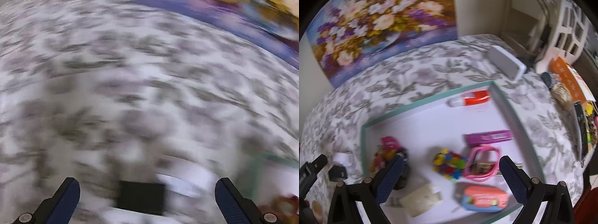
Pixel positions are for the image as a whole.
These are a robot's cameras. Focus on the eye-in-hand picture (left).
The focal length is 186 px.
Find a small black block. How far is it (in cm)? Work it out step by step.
Position in the image: (142, 198)
Opposite edges: (118, 195), (166, 199)
Span in pixels = sqrt((166 - 118)^2 + (199 - 195)^2) = 48 px
True span: about 4.2 cm
Distance from the camera = focal length * true span / span in pixels = 186 * 4.2 / 48 = 16.3 cm
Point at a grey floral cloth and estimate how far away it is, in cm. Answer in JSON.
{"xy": [86, 91], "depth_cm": 24.5}
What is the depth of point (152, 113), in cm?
23.8
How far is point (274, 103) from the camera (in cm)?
26.4
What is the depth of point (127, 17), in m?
0.33
